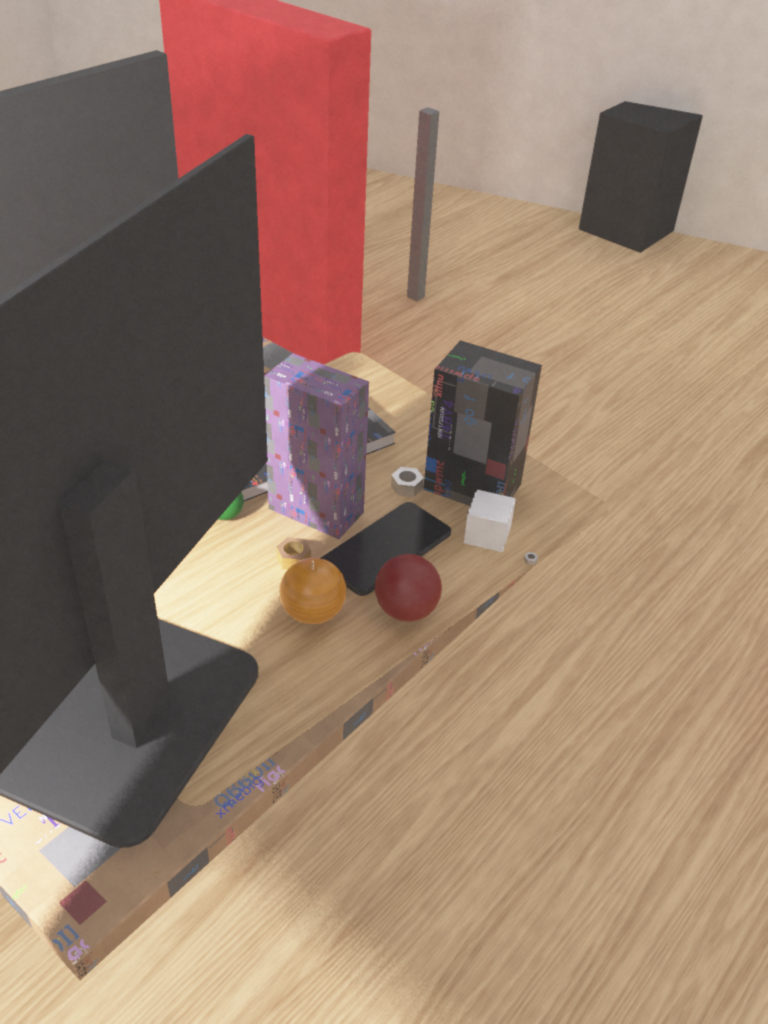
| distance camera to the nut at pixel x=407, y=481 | 116 centimetres. |
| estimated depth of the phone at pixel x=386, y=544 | 107 centimetres. |
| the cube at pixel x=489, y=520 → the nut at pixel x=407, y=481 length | 14 centimetres. |
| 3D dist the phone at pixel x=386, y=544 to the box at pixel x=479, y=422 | 16 centimetres. |
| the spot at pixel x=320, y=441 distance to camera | 101 centimetres. |
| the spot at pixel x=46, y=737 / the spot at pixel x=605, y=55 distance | 339 centimetres. |
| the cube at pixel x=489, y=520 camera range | 106 centimetres. |
